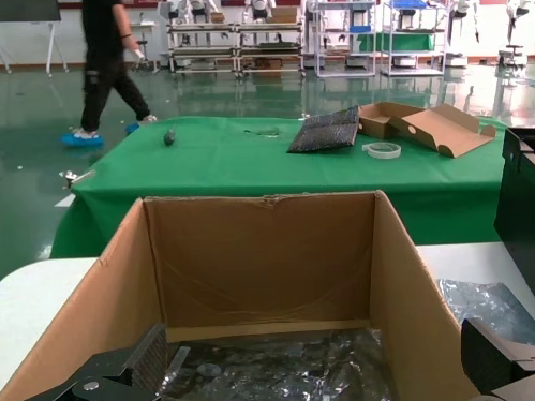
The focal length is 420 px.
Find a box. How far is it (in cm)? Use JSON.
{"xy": [446, 129], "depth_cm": 120.2}
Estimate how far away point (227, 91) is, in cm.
609.0
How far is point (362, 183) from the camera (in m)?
0.92
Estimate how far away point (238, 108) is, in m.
5.14
